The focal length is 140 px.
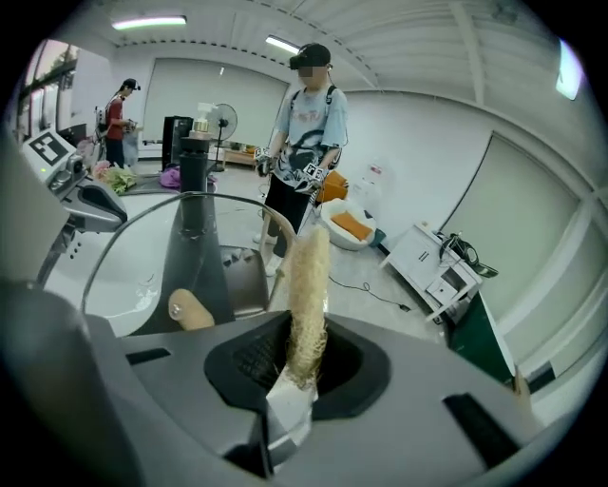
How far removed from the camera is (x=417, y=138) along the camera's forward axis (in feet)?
5.327

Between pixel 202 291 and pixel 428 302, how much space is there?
2.101 meters

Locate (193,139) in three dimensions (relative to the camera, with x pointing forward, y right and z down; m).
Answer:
(0.160, -0.172, -0.160)

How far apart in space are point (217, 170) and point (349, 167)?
9.708ft

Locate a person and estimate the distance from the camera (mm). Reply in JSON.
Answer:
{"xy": [304, 151], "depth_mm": 809}

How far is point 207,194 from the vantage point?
236 millimetres

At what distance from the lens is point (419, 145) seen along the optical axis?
162.8cm

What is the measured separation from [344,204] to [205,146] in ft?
7.597

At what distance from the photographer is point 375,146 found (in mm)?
2249

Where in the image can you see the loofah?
[310, 285]

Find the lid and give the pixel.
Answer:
[142,265]

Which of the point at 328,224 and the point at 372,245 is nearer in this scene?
the point at 328,224

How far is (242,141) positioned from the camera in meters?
3.396

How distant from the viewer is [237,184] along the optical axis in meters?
2.605

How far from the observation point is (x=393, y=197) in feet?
6.901

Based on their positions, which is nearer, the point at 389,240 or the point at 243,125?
the point at 389,240

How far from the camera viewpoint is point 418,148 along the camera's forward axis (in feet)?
5.433

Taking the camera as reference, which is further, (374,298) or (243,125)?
(243,125)

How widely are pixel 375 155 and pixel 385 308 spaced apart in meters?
2.561

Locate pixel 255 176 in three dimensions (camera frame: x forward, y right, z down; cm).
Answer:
(326.5, -122.2, -163.8)
